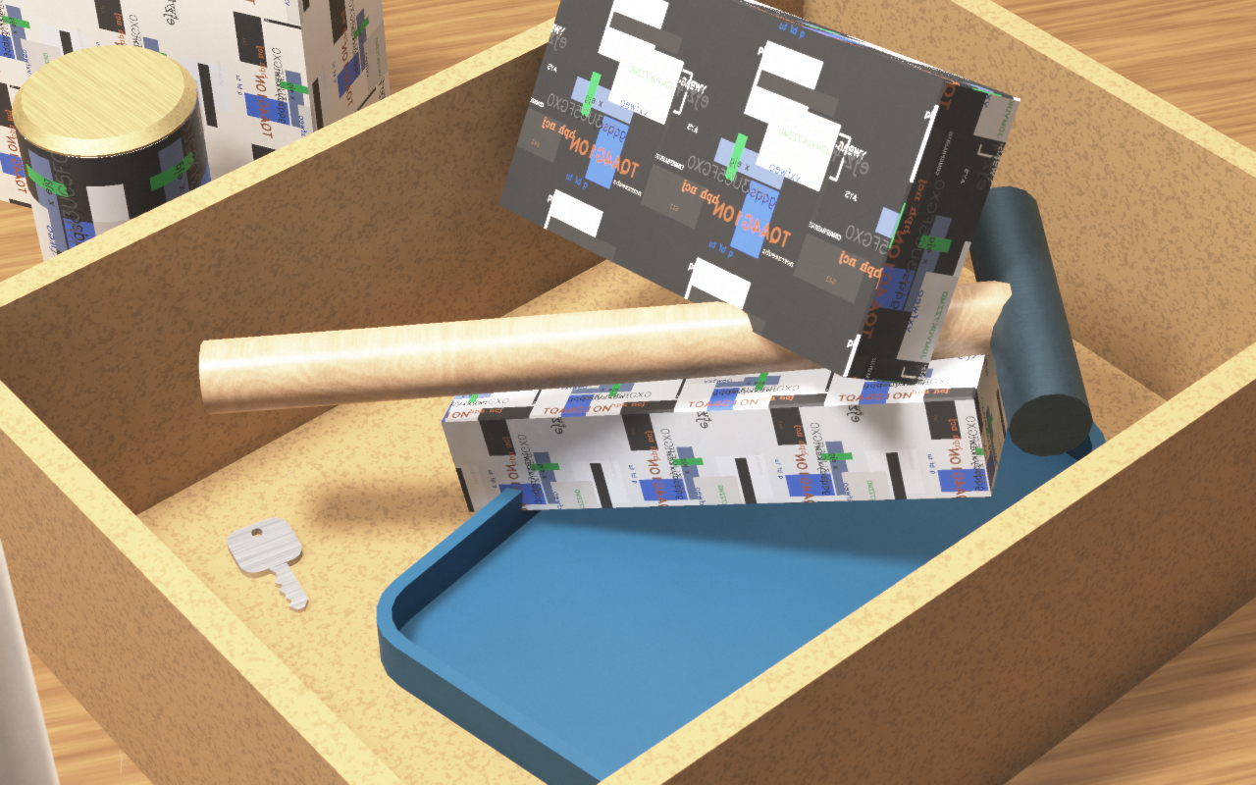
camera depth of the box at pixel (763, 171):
32.7 inches
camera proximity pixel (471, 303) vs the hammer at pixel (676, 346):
The hammer at pixel (676, 346)
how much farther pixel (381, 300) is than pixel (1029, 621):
6.7 inches
